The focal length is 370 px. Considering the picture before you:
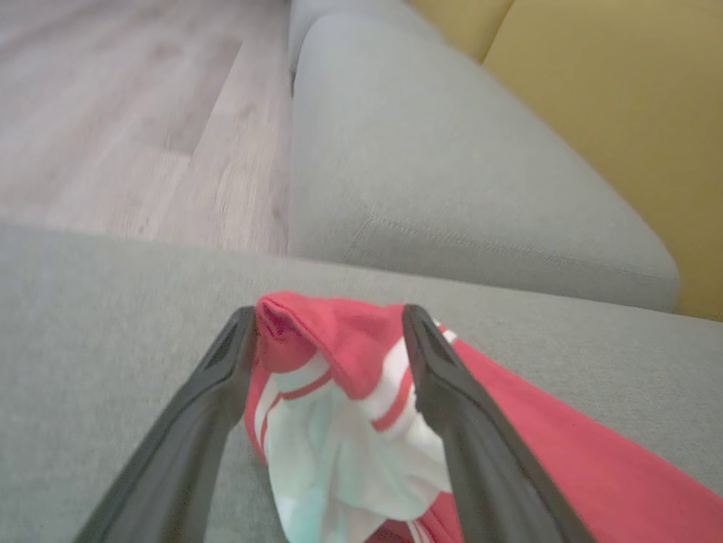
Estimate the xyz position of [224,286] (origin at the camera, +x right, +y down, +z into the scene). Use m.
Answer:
(-0.084, 0.010, 0.221)

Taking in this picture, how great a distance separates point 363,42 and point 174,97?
67.9cm

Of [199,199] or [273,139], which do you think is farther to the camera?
[273,139]

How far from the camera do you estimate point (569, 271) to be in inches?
19.17

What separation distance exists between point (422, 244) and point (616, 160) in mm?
593

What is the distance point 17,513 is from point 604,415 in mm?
295

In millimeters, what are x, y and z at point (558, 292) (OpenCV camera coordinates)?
(250, 28, 491)

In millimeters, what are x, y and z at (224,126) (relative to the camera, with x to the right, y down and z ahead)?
(-425, -451, 1130)

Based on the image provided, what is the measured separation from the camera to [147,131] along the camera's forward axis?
0.977 meters

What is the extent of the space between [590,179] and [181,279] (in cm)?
67.9

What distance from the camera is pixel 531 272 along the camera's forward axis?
0.473 m

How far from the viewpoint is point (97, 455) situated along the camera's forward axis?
131 millimetres

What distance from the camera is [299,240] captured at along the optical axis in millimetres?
497

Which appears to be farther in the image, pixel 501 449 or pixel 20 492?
pixel 20 492

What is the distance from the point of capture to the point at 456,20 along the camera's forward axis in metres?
1.555

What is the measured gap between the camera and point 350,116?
1.881 feet

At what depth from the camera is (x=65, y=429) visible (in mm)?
134

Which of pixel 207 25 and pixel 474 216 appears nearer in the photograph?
pixel 474 216

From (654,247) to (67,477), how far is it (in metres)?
0.702

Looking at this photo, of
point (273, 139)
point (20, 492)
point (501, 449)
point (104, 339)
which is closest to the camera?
point (501, 449)

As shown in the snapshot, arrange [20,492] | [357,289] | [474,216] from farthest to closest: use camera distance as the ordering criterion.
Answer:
[474,216] > [357,289] > [20,492]

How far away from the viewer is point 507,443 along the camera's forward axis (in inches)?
2.60

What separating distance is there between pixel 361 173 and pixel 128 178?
65.9 centimetres
